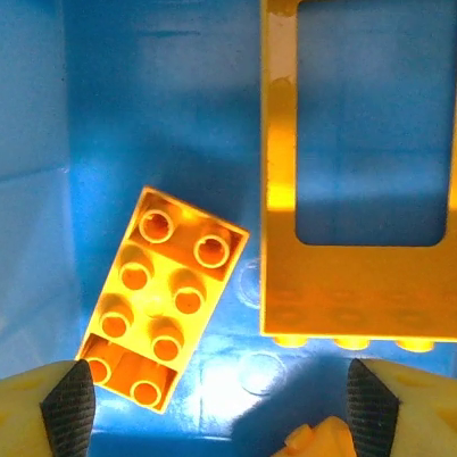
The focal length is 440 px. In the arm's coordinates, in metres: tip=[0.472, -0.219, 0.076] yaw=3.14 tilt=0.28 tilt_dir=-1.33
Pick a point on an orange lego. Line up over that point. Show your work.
Orange lego: at (177, 255)
Where the gripper would land: (228, 297)
Gap right in the image ≈ -0.013 m
Gap up in the image ≈ 0.019 m
Image right, in the arm's axes = (cos(yaw), sin(yaw)) = (cos(3.14), sin(3.14)) = (-1.000, 0.002)
Image up, in the arm's axes = (-sin(yaw), cos(yaw)) = (-0.002, -1.000)
Move = gap right × image right + gap up × image up = -0.013 × (-1.000, 0.002) + 0.019 × (-0.002, -1.000) = (0.013, -0.019) m
Target = tip + move = (0.472, -0.219) + (0.013, -0.019) = (0.485, -0.238) m
Length of the move = √(0.013² + (-0.019)²) = 0.023 m
Lined up already (within 0.02 m)? 0.023 ≥ 0.02, so no
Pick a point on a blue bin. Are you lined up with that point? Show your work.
Blue bin: at (28, 82)
Where the gripper would land: (228, 297)
Gap right in the image ≈ -0.051 m
Gap up in the image ≈ 0.067 m
Image right, in the arm's axes = (cos(yaw), sin(yaw)) = (cos(3.14), sin(3.14)) = (-1.000, 0.002)
Image up, in the arm's axes = (-sin(yaw), cos(yaw)) = (-0.002, -1.000)
Move = gap right × image right + gap up × image up = -0.051 × (-1.000, 0.002) + 0.067 × (-0.002, -1.000) = (0.051, -0.067) m
Target = tip + move = (0.472, -0.219) + (0.051, -0.067) = (0.523, -0.286) m
Length of the move = √(0.051² + (-0.067)²) = 0.084 m
Lined up (within 0.02 m)? 0.084 ≥ 0.02, so no
